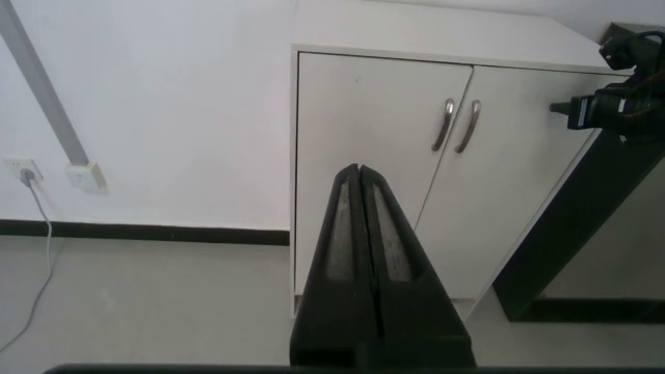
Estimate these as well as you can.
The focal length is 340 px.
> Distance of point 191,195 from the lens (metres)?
The depth is 0.963 metres.
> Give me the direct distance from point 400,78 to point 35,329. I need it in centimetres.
~106.4 centimetres
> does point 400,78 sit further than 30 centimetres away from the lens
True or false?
True
